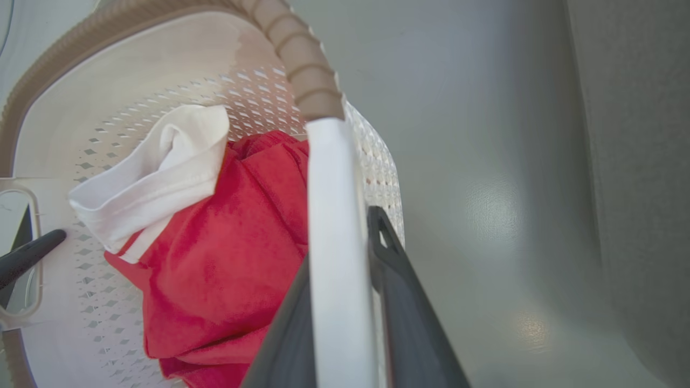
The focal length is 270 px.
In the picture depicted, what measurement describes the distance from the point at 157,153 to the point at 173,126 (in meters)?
0.022

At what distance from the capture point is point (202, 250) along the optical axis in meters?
0.156

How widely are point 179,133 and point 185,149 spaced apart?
0.012m

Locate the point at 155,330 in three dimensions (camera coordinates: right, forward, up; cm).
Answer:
(-12.3, 16.8, -8.9)

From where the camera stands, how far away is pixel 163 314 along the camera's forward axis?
0.167 metres

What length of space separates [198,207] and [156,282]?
0.199ft

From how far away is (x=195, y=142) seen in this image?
0.153m

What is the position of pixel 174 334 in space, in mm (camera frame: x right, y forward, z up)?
(-108, 166, -91)

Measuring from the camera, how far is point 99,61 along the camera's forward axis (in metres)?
0.126

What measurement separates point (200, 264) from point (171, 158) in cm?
6.5

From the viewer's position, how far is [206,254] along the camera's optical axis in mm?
155

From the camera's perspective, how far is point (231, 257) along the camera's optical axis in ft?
0.504

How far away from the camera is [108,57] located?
12.5cm

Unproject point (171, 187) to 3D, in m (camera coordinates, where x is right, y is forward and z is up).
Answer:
(-0.103, 0.157, 0.004)

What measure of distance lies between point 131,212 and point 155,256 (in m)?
0.032

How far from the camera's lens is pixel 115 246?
0.547ft

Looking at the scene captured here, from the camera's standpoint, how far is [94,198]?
15.8 centimetres
